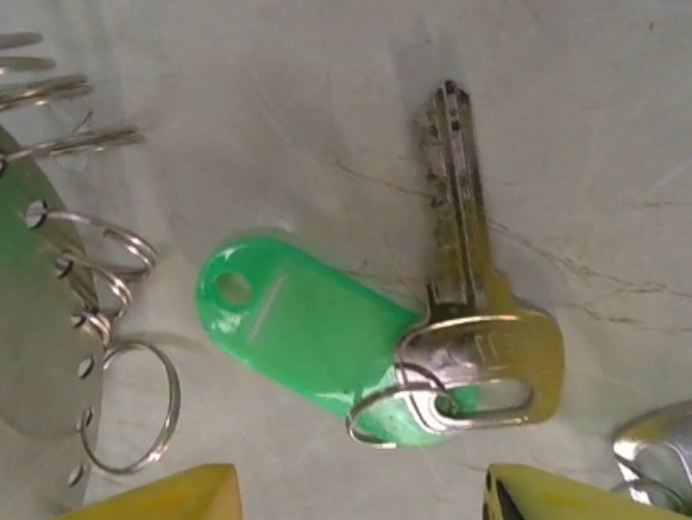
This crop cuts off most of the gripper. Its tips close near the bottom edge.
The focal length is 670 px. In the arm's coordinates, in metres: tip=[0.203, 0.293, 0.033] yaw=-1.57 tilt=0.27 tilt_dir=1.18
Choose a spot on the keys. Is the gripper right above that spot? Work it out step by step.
Keys: at (493, 348)
Spot straight below the gripper: (387, 421)
Offset right in the picture ≈ 0.016 m
Offset up in the picture ≈ 0.015 m
Picture right, in the arm's axes = (cos(yaw), sin(yaw)) = (cos(-1.57), sin(-1.57)) = (0.001, -1.000)
Picture up, in the arm's axes = (-sin(yaw), cos(yaw)) = (1.000, 0.001)
Move = offset right × picture right + offset up × picture up = 0.016 × (0.001, -1.000) + 0.015 × (1.000, 0.001) = (0.015, -0.016) m
Goal = tip + move = (0.203, 0.293) + (0.015, -0.016) = (0.218, 0.277) m
Length of the move = √(0.015² + (-0.016)²) = 0.022 m
Lined up (within 0.02 m)? 0.022 ≥ 0.02, so no
